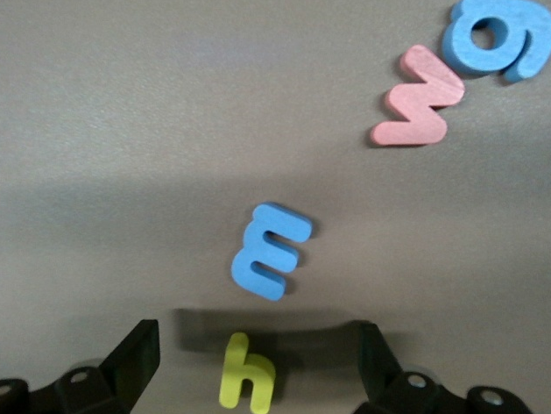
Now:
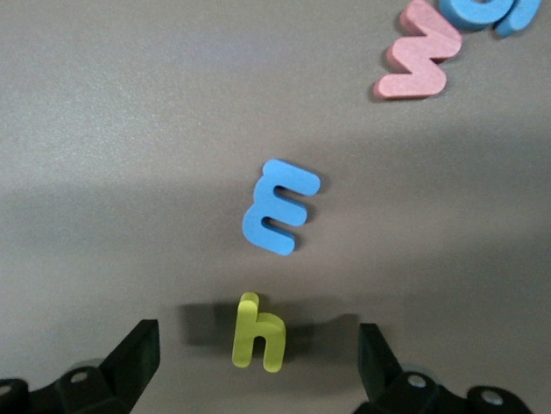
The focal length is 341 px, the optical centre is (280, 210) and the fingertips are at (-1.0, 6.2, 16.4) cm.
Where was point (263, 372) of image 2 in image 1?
out of view
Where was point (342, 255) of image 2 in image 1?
[335, 297]
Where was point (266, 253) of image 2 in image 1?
[255, 296]
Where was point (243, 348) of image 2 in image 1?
[231, 389]
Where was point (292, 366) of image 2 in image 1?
[282, 404]
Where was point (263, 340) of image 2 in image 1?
[250, 383]
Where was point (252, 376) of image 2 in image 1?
out of view
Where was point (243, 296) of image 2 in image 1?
[232, 336]
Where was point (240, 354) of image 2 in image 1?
[227, 395]
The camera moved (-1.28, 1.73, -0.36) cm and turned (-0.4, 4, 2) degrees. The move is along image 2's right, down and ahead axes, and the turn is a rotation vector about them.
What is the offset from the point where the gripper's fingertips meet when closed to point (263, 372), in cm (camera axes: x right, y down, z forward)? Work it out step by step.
In image 1: out of view, so can't triangulate
Estimated depth ≈ 16.2 cm
Right of the camera = (x − centre x) × depth ÷ focal length = (263 − 280) × 16.2 ÷ 341 = -0.8 cm
Down from the camera = (y − centre y) × depth ÷ focal length = (372 − 210) × 16.2 ÷ 341 = 7.7 cm
From the fingertips = (right, down, depth) − fingertips = (-0.8, 7.7, 16.2) − (-1.0, 6.2, 16.4) = (0.2, 1.5, -0.2) cm
Between the fingers? maybe
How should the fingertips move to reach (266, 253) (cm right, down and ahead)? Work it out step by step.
In image 1: (255, 296)
Lens distortion: small
With the camera's turn undone = (255, 296) rotated by (0.4, -4, -2) degrees = (234, 295)
Parallax in y = 295 − 253 = 42 px
Pixels from centre = 295 − 210 = 85 px
Depth = (focal length × move down − pixels from centre × move ahead) ÷ parallax = (341 × 1.73 − 85 × (-0.36)) ÷ 42 = (589.93 − (-30.6)) ÷ 42 = 620.53 ÷ 42 = 14.8 cm
Right of the camera = (x − centre x) × depth ÷ focal length = (266 − 280) × 14.8 ÷ 341 = -0.6 cm
Down from the camera = (y − centre y) × depth ÷ focal length = (253 − 210) × 14.8 ÷ 341 = 1.9 cm
From the fingertips = (right, down, depth) − fingertips = (-0.6, 1.9, 14.8) − (-1.0, 6.2, 16.4) = (0.4, -4.3, -1.6) cm
Between the fingers? no
